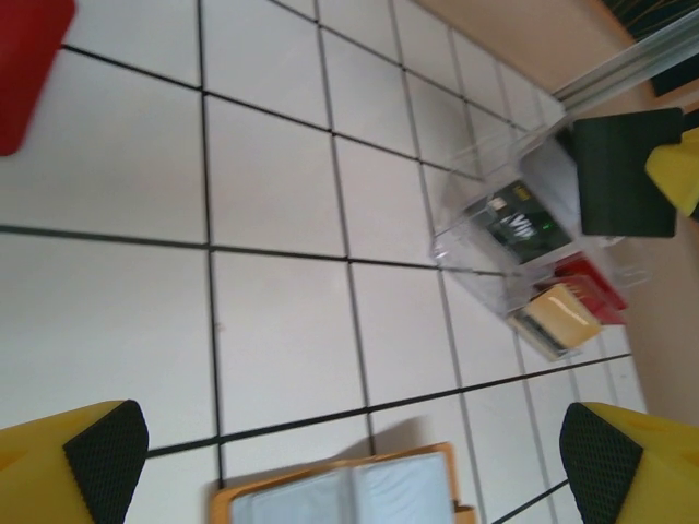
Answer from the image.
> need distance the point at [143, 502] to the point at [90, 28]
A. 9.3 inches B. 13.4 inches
A
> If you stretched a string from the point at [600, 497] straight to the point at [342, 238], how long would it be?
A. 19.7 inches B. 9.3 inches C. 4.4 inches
B
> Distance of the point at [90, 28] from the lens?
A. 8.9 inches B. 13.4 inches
A
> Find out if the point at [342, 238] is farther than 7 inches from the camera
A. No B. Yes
B
